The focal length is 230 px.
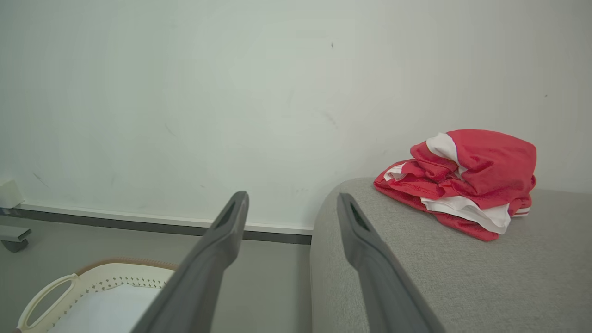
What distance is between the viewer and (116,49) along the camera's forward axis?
1.681 feet

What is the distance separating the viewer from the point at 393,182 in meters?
0.396

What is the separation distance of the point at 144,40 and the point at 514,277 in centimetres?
79.1

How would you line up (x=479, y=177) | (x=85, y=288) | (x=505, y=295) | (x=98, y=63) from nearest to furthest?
(x=505, y=295) < (x=479, y=177) < (x=85, y=288) < (x=98, y=63)

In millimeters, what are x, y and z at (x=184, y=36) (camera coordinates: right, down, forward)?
(-249, -335, 498)

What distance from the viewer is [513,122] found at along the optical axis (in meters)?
0.563

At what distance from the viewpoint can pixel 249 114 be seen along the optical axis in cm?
58.0

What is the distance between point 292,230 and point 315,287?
1.062 ft

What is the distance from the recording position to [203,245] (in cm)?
7.7

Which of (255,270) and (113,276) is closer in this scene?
(113,276)

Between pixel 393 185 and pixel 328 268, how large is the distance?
0.598 ft

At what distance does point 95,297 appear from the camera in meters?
0.469

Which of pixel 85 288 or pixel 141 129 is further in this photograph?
pixel 141 129

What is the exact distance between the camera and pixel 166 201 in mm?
720

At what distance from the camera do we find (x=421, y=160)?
1.244 feet

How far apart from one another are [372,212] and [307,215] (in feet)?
1.207

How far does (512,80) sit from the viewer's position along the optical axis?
0.514 metres

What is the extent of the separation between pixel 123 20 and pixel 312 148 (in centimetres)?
53.3

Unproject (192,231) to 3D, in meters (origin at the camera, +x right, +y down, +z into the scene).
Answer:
(-0.350, 0.163, 0.769)

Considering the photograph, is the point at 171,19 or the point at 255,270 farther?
the point at 255,270

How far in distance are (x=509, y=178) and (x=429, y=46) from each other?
1.191 feet

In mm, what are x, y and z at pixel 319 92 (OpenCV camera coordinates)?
(63, -226, 550)

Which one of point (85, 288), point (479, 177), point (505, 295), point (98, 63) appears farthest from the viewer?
point (98, 63)
